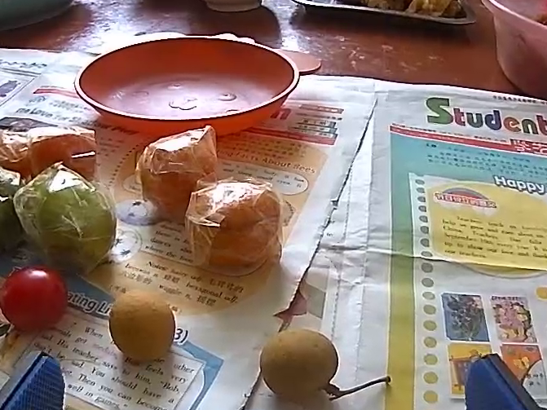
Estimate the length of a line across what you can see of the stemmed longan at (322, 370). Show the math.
Real span ~ 2.2 cm
Edges: (302, 403), (336, 349)
Apparent span = sqrt((336 - 302)**2 + (403 - 349)**2) = 64 px
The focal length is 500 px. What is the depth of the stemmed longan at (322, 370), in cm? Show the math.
Distance = focal length * real span / apparent span = 500 * 2.2 / 64 = 17.2 cm
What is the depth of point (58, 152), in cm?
24.4
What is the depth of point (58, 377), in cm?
10.8
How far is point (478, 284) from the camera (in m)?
0.216
